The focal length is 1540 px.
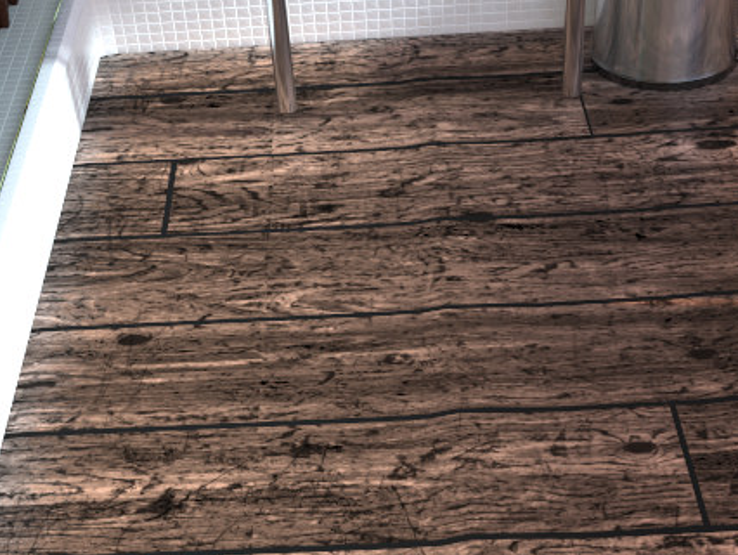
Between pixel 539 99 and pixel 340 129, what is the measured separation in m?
0.31

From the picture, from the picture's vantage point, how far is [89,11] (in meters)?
2.47

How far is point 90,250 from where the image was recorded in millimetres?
2048

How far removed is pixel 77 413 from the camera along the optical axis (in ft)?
5.77

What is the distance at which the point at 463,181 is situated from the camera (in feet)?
7.04

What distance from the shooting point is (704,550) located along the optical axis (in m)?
1.53

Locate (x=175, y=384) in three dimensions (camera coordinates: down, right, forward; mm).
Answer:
(125, -227, 1794)

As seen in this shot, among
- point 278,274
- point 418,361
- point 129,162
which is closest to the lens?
point 418,361

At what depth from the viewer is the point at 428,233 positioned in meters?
2.04

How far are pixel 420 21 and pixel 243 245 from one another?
0.66 metres

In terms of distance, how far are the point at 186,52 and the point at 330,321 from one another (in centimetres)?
82

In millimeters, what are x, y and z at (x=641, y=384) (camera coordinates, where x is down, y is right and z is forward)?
(122, 311, 1749)

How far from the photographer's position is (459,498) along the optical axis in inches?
63.2

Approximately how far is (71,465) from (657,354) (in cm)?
68

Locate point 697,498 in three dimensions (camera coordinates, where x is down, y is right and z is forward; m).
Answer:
(0.23, 0.34, 1.59)

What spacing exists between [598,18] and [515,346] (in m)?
0.73

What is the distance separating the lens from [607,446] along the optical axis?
1.66 meters

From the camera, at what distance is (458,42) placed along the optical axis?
2517mm

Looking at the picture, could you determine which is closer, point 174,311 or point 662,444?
point 662,444

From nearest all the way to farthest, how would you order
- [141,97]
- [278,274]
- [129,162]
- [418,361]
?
[418,361], [278,274], [129,162], [141,97]

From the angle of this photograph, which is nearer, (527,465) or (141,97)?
(527,465)

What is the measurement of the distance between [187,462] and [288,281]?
14.1 inches

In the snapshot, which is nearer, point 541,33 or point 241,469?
point 241,469
